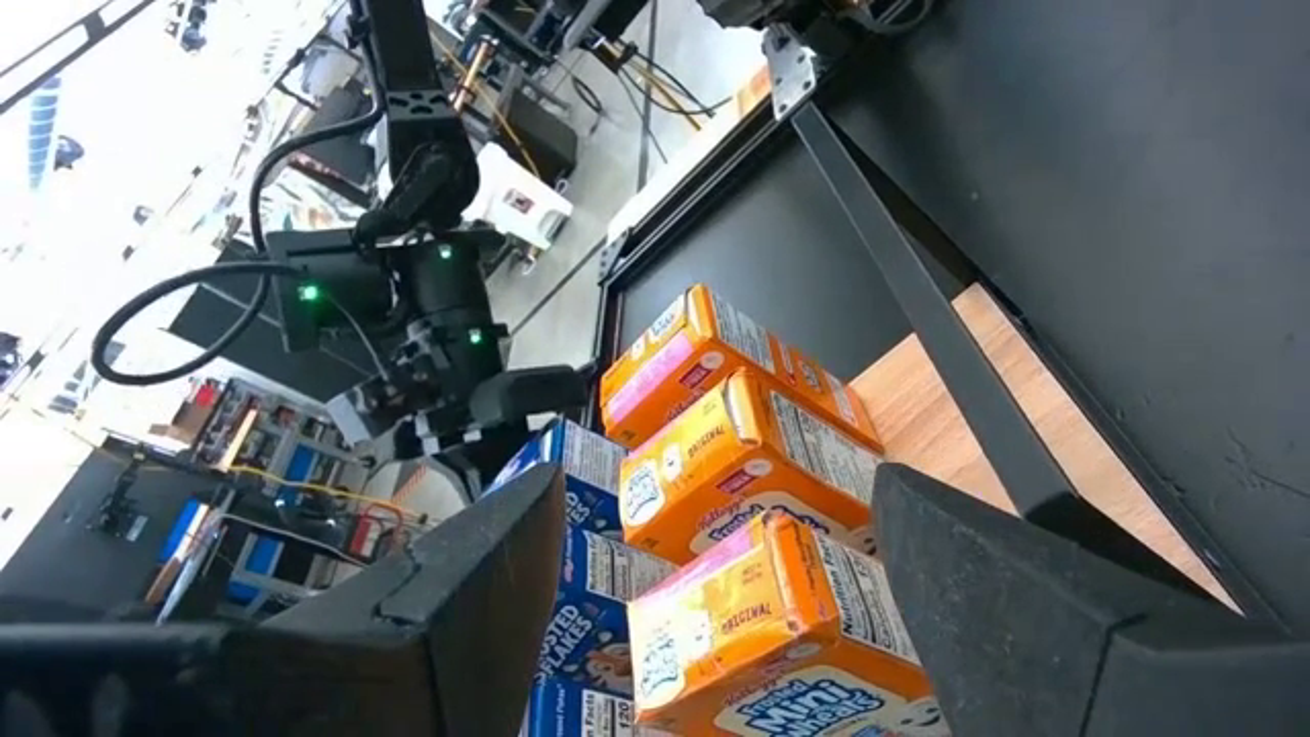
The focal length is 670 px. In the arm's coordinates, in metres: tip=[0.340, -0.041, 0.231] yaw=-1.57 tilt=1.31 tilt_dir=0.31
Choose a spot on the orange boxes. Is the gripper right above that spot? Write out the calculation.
Orange boxes: at (748, 482)
Spot straight below the gripper: below the picture
Gap right in the picture ≈ -0.060 m
Gap up in the picture ≈ 0.079 m
Picture right, in the arm's axes = (cos(yaw), sin(yaw)) = (cos(-1.57), sin(-1.57)) = (0.001, -1.000)
Picture up, in the arm's axes = (-sin(yaw), cos(yaw)) = (1.000, 0.001)
Move = gap right × picture right + gap up × picture up = -0.060 × (0.001, -1.000) + 0.079 × (1.000, 0.001) = (0.079, 0.060) m
Target = tip + move = (0.340, -0.041) + (0.079, 0.060) = (0.419, 0.019) m
Distance to move = √(0.079² + 0.060²) = 0.099 m
Lined up (within 0.02 m)? 0.099 ≥ 0.02, so no
